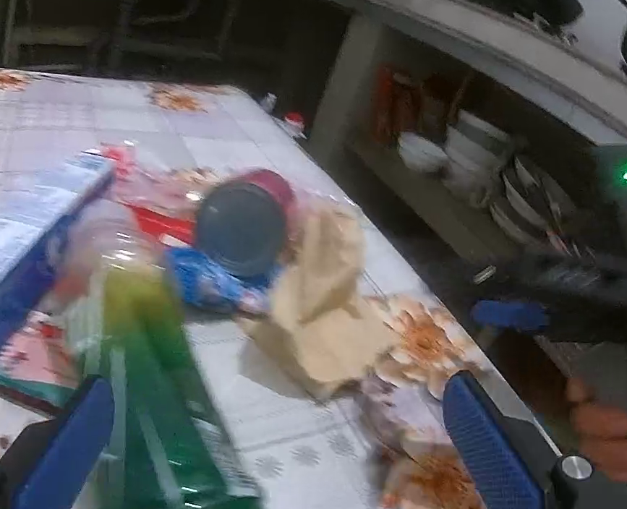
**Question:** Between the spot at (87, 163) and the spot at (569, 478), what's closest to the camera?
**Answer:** The spot at (569, 478)

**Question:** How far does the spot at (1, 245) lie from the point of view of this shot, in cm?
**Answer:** 18.4 cm

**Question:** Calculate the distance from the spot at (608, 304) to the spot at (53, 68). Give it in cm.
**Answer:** 162.8 cm

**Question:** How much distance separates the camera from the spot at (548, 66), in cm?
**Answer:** 60.6 cm

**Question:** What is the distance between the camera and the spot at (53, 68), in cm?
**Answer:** 124.6 cm

